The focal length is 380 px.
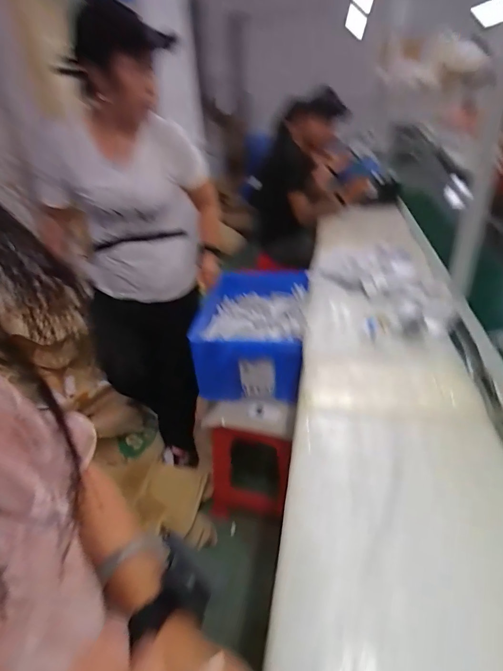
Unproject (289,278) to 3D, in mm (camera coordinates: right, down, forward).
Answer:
(151, -223, 1490)

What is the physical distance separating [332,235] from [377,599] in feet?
4.817

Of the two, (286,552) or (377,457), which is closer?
(286,552)

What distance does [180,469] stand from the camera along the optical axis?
142.3cm

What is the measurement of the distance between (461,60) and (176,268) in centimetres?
206.1

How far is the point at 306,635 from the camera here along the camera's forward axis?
49.0cm

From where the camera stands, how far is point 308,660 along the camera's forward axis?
18.54 inches

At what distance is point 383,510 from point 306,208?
1599 mm

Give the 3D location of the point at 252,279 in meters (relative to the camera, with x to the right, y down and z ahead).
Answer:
(0.003, -0.234, 1.573)

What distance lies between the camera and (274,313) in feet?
4.444

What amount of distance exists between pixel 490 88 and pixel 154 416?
1.617 m

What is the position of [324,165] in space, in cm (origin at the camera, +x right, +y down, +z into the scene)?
(49.1, -114.7, 256.4)

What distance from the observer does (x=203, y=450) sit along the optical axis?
4.919 feet

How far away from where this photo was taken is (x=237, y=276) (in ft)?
5.205

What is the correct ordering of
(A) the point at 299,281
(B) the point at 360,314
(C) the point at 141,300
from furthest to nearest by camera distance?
(A) the point at 299,281 → (C) the point at 141,300 → (B) the point at 360,314

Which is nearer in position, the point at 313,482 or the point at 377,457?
the point at 313,482

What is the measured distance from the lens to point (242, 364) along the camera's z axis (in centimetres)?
115.5

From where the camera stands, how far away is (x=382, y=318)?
3.237ft

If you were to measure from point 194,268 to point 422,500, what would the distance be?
95.9 cm

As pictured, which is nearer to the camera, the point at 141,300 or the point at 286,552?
the point at 286,552

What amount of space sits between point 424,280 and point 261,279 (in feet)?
2.068

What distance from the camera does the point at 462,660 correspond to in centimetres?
44.5

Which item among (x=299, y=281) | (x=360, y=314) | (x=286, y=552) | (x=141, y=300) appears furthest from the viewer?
(x=299, y=281)
